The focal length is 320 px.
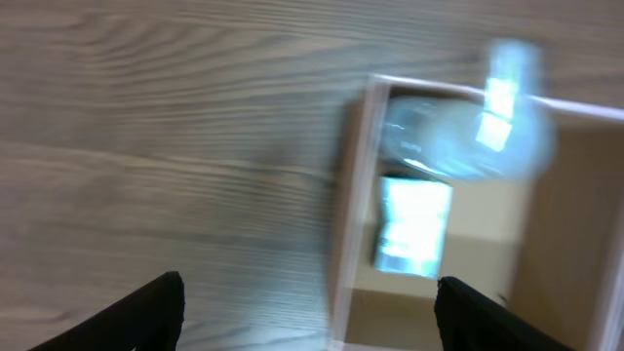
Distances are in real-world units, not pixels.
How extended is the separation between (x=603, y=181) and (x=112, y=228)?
415 millimetres

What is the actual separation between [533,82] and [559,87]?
0.081ft

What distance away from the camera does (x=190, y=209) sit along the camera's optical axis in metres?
0.302

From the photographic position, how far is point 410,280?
0.311m

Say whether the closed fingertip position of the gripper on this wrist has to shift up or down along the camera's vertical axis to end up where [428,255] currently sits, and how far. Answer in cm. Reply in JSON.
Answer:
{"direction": "down", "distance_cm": 3.7}

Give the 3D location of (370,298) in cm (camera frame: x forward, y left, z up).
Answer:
(30.9, -5.6, -12.0)

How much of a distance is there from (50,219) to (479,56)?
43.5 centimetres

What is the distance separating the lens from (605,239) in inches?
8.69

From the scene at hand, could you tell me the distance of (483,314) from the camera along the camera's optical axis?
0.071 meters

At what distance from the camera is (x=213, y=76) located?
0.950 feet

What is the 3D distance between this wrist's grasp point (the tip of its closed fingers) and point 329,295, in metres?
0.224

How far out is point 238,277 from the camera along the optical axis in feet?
1.018

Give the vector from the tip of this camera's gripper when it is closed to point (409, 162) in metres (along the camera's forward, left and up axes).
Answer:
(0.100, -0.060, 0.042)

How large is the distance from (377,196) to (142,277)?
24.3 centimetres

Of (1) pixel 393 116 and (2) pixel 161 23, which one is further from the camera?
(2) pixel 161 23

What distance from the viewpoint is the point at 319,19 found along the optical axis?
0.936 feet

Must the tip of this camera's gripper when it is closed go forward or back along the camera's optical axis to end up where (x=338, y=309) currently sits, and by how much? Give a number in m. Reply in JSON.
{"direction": "forward", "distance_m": 0.114}

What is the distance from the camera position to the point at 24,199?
11.79 inches

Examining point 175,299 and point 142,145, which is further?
point 142,145

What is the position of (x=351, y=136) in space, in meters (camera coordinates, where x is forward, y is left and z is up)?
(0.296, -0.035, 0.038)

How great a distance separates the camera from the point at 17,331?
0.314m

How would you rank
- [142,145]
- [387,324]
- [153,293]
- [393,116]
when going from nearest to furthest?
1. [153,293]
2. [393,116]
3. [387,324]
4. [142,145]

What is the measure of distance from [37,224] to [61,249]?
0.106 feet

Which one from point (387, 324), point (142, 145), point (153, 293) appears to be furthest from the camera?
point (142, 145)

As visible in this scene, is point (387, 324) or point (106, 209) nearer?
point (387, 324)

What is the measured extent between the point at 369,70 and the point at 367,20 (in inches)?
1.74

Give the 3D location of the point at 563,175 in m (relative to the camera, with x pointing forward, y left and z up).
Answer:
(0.267, -0.213, 0.001)
